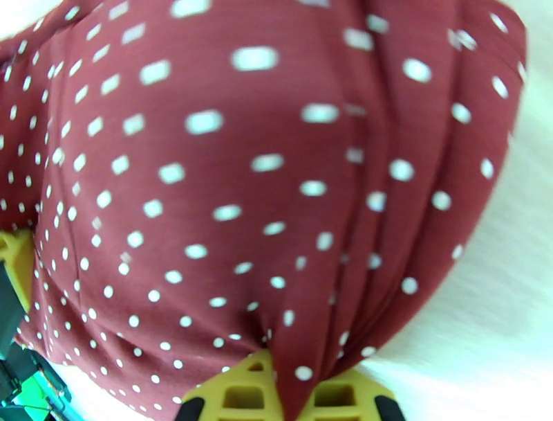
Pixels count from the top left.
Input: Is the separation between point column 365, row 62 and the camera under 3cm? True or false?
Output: false
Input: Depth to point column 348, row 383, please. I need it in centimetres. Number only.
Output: 6.7
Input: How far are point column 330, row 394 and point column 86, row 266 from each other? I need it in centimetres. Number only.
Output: 11.2
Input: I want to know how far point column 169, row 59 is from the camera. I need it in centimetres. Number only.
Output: 6.6
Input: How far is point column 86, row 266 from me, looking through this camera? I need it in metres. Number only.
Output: 0.106
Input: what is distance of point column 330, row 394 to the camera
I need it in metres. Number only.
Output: 0.069
